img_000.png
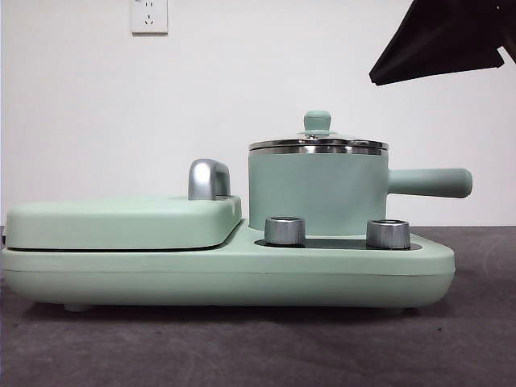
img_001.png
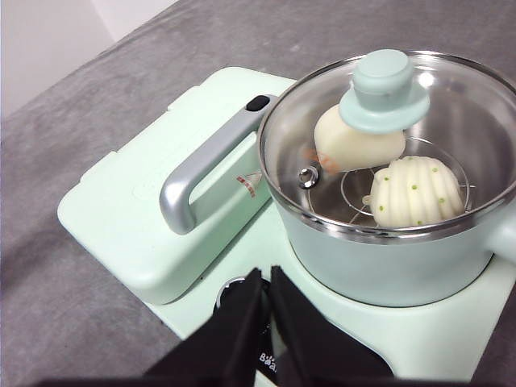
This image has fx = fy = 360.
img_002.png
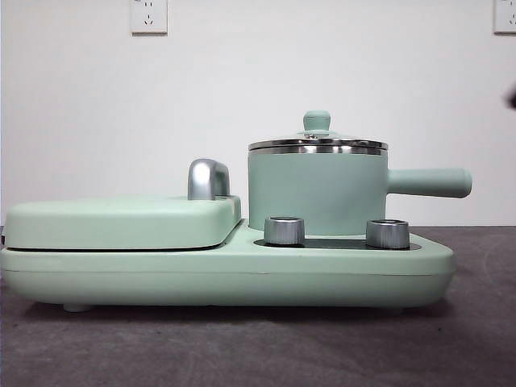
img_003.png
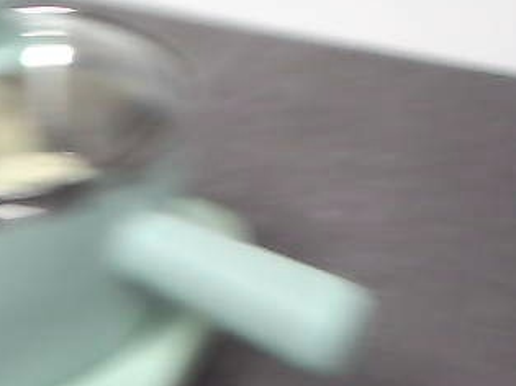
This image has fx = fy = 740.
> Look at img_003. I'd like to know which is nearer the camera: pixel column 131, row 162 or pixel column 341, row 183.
Pixel column 131, row 162.
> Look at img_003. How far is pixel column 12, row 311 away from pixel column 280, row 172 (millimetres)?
302 mm.
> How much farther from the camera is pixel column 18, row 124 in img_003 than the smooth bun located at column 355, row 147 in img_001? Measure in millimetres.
51 mm.
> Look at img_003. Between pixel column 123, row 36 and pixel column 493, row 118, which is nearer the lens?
Pixel column 123, row 36.
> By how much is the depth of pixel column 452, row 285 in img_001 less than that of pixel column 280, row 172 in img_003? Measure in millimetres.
293 mm.
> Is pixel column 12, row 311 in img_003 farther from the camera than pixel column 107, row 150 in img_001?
No.
